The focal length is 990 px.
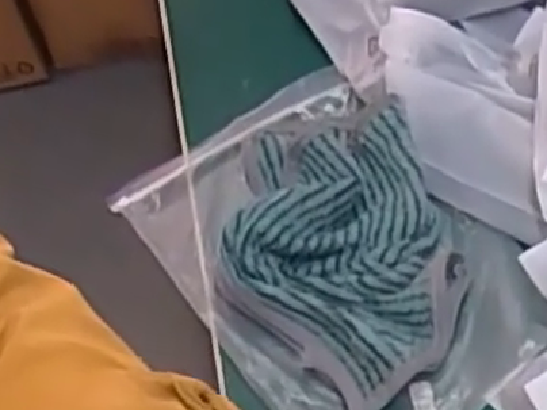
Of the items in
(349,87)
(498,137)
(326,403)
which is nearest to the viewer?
(326,403)

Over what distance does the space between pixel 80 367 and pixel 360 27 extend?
284 millimetres

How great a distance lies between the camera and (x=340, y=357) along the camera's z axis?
43.5 centimetres

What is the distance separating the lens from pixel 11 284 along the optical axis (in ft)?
1.186

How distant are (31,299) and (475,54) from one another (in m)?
0.272

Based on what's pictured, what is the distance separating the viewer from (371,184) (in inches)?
19.35

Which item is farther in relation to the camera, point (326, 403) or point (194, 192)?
point (194, 192)

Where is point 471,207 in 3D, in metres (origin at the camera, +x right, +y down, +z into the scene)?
(0.097, 0.001, 0.480)

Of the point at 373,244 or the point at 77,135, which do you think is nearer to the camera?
the point at 373,244

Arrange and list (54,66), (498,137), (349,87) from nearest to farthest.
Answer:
1. (498,137)
2. (349,87)
3. (54,66)

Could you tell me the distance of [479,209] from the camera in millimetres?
478

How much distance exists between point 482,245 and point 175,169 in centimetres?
16.9

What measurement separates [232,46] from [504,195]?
288 millimetres

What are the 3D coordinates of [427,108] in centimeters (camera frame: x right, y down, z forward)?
(7.8, -4.8, 49.8)

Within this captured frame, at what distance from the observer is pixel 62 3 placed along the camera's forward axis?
161.7 centimetres

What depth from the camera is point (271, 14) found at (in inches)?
26.55

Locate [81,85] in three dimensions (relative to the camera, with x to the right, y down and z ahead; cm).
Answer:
(-32.1, -19.9, 170.6)

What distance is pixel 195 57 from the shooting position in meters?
0.717

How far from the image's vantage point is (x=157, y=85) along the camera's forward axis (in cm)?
168.8

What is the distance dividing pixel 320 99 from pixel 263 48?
0.483ft

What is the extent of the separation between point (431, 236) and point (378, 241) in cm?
3.0

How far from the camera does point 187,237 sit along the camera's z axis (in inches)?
19.48

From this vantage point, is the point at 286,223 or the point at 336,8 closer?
the point at 286,223
